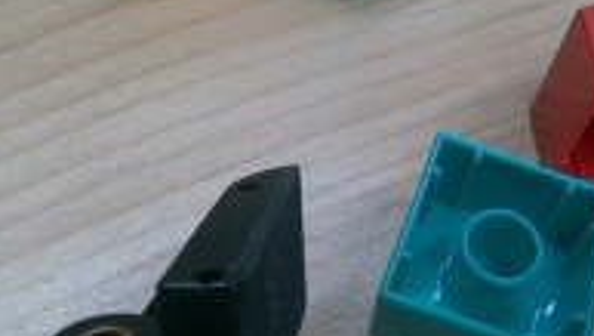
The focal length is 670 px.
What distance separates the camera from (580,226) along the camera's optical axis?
0.09m

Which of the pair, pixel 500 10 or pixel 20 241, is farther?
pixel 500 10

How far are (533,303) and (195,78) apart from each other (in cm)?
8.3

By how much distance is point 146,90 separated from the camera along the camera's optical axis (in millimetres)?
143

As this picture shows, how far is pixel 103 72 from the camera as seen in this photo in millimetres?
146

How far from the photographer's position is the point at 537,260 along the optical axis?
0.09 meters

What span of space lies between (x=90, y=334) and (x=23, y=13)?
0.336 feet

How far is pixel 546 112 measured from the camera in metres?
0.13

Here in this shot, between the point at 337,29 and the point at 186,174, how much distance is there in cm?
4.9

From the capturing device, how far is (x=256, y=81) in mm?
145

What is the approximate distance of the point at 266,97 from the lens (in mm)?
143

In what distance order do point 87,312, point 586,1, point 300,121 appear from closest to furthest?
1. point 87,312
2. point 300,121
3. point 586,1

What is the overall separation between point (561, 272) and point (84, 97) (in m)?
0.10

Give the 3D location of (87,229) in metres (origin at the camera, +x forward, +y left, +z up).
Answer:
(0.126, 0.037, -0.011)

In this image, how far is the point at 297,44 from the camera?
15.1 cm

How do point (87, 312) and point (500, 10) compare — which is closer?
point (87, 312)

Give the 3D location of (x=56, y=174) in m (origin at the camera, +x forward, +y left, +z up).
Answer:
(0.132, 0.044, -0.001)

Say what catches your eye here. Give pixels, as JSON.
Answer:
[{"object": "teal square brick", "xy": [497, 263]}]
